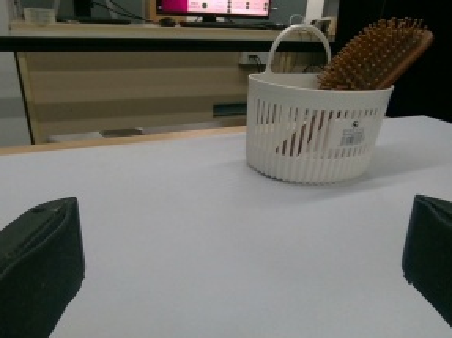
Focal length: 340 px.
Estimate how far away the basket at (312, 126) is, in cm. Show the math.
Real span ≈ 14.6 cm
Edge pixels: (249, 88), (379, 130)
Span in the image = √((379 − 249)² + (130 − 88)²) = 137 px
Distance from the camera = focal length × real span / span in the image = 340 × 14.6 / 137 = 36.2 cm
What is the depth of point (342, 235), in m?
0.286
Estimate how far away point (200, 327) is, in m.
0.194
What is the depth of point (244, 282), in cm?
22.9
